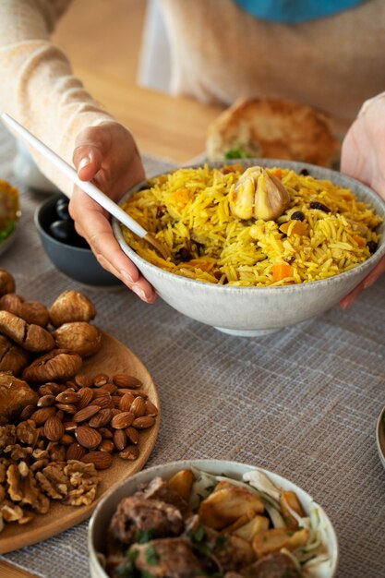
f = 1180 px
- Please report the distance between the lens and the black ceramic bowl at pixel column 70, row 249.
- about 104.3 centimetres
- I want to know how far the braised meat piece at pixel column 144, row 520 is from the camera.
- about 75.6 centimetres
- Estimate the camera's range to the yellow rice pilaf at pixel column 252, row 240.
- about 95.7 centimetres
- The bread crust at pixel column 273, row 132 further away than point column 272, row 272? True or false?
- true
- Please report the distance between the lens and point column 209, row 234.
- about 96.6 centimetres
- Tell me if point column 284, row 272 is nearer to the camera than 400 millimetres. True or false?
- false
